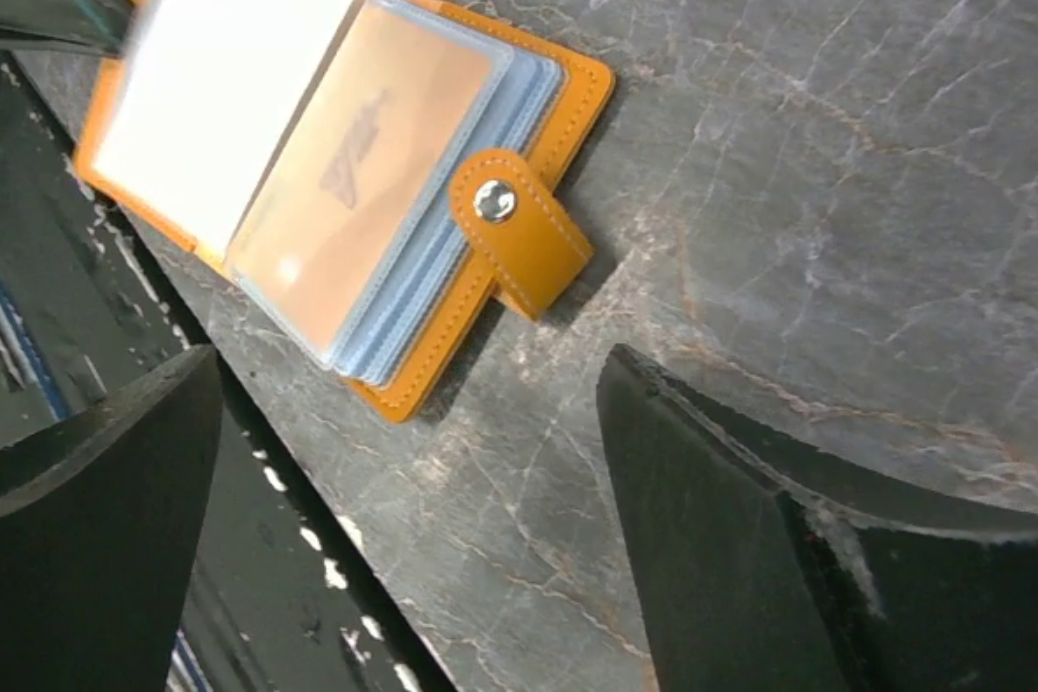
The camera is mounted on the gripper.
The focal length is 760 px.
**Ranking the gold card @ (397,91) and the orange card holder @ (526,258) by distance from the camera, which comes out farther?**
the gold card

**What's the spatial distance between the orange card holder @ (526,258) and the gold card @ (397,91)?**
Straight line: 6.3 cm.

